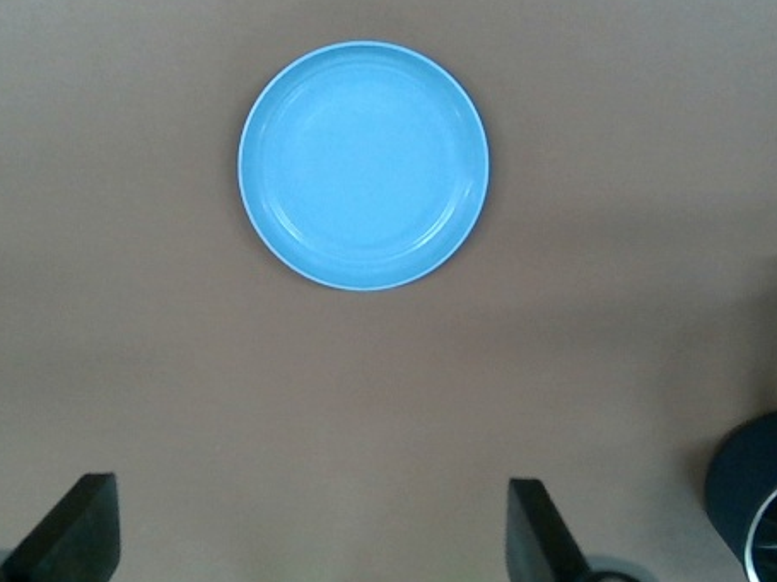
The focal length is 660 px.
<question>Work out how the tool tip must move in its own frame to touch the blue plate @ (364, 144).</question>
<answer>It's 0.6 inches right, 4.1 inches up and 15.2 inches forward in the gripper's frame.</answer>
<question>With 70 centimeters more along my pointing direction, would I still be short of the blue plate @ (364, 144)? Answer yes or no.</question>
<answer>No.</answer>
